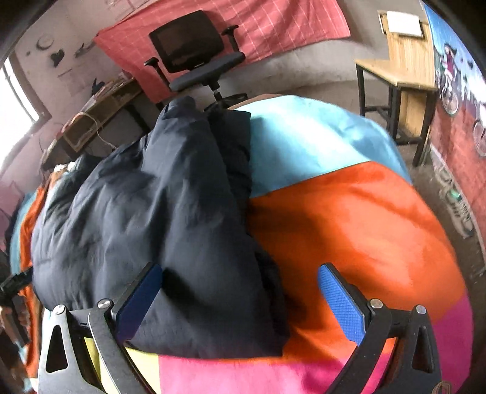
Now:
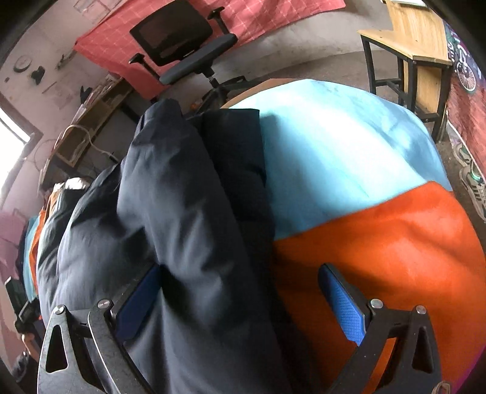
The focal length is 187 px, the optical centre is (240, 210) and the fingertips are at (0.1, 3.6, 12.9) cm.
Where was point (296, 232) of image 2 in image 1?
[266, 192]
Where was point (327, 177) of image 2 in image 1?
[292, 156]
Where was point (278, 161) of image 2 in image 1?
[260, 147]
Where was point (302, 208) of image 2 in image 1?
[273, 176]
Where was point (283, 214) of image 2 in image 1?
[259, 180]
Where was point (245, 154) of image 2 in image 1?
[238, 139]
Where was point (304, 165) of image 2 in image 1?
[278, 150]
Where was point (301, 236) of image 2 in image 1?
[270, 194]
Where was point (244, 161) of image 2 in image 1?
[235, 141]
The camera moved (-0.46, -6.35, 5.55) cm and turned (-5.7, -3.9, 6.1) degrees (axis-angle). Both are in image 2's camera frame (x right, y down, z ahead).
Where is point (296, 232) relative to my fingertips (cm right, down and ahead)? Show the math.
In image 1: (266, 192)
Lens distortion: small
Corrected for the turn = (266, 192) rotated by (5.7, 3.9, -6.1) degrees = (276, 169)
Parallax in y = 169 − 232 = -63 px
Pixels from centre = 169 − 210 = -41 px
Depth = (focal length × move down − pixels from centre × move ahead) ÷ parallax = (187 × (-6.35) − (-41) × 5.55) ÷ (-63) = (-1187.45 − (-227.55)) ÷ (-63) = -959.9 ÷ (-63) = 15.2 cm
Right of the camera ≈ 4.7 cm
Down from the camera ≈ 1.9 cm
From the fingertips = (right, down, depth) − fingertips = (4.7, 1.9, 15.2) − (0.1, 3.6, 12.9) = (4.6, -1.7, 2.3) cm
If I closed now, would that point be between the fingertips? no
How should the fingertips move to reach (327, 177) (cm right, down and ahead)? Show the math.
In image 1: (292, 156)
Lens distortion: too large to triangulate
Depth ≈ 14.3 cm
Right of the camera ≈ 7.3 cm
Down from the camera ≈ -2.8 cm
From the fingertips = (right, down, depth) − fingertips = (7.3, -2.8, 14.3) − (0.1, 3.6, 12.9) = (7.2, -6.4, 1.4) cm
If I closed now, would that point be between the fingertips? no
